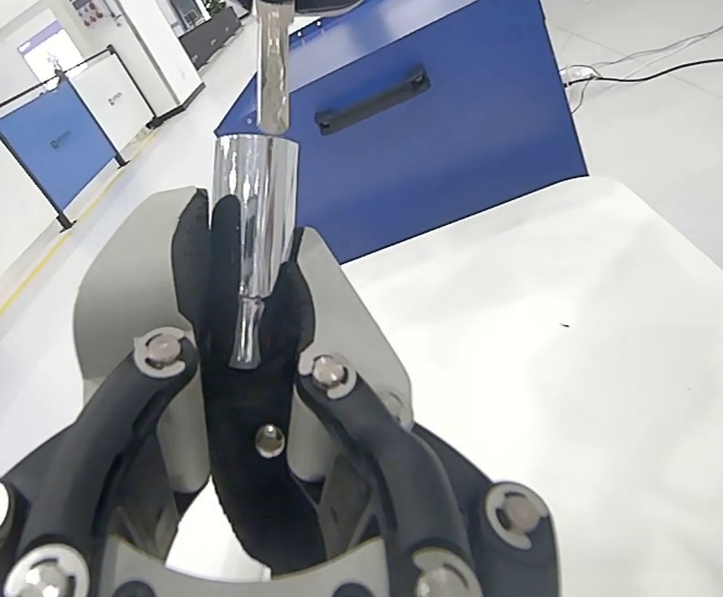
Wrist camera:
Input: I need to know: is the spot at pixel column 715, row 489 over 20 centimetres from the camera?
A. Yes
B. No
Output: A
Input: Along the viewing direction, how far away is the spot at pixel column 138, row 64?
A. 398.6 centimetres
B. 580.9 centimetres
Output: B
Input: Tell me the distance from the viewpoint to the spot at pixel column 269, row 32.
A. 4.7 centimetres
B. 7.3 centimetres
C. 11.4 centimetres
Output: C
Input: Who is nearer to the camera, the spot at pixel column 352, row 268 or the spot at pixel column 159, row 102?
A. the spot at pixel column 352, row 268
B. the spot at pixel column 159, row 102
Output: A
